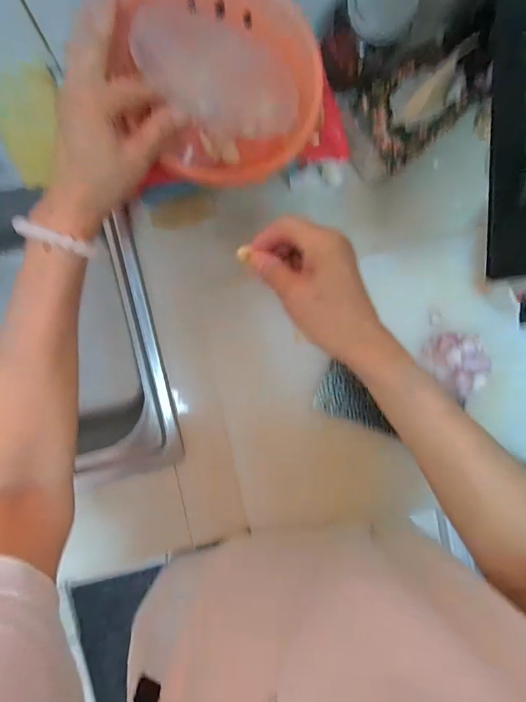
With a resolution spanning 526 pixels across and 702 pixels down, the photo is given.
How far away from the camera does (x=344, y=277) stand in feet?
0.910

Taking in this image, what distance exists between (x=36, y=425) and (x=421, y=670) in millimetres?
270

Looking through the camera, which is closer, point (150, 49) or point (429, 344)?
point (150, 49)

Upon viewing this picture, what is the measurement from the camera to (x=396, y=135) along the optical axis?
1.428 feet

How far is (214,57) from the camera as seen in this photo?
0.382 meters

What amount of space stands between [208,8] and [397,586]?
51.1 cm

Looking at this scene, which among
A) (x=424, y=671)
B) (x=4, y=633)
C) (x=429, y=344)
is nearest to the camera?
(x=4, y=633)

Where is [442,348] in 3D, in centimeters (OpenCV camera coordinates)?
(21.3, -0.3, 49.2)

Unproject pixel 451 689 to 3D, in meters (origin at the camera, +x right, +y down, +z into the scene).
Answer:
(0.096, 0.173, 0.212)

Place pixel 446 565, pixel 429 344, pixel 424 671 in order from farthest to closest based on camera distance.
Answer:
pixel 429 344 > pixel 446 565 > pixel 424 671

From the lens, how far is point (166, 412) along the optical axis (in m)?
0.466

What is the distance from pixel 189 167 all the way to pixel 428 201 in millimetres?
278

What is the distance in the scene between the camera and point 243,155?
40.6 centimetres

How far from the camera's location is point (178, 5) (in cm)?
35.4

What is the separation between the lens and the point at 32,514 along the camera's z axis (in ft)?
0.822

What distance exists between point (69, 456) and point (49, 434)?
0.024 metres

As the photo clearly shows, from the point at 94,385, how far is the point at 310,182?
42.0 cm

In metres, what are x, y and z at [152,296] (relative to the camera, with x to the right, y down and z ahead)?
(-0.126, -0.062, 0.454)

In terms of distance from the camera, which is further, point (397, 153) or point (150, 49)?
point (397, 153)

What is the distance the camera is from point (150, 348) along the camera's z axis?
0.456 meters

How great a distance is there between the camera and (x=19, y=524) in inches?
9.54

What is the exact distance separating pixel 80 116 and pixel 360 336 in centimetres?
24.3

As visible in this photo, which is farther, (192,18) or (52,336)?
(192,18)
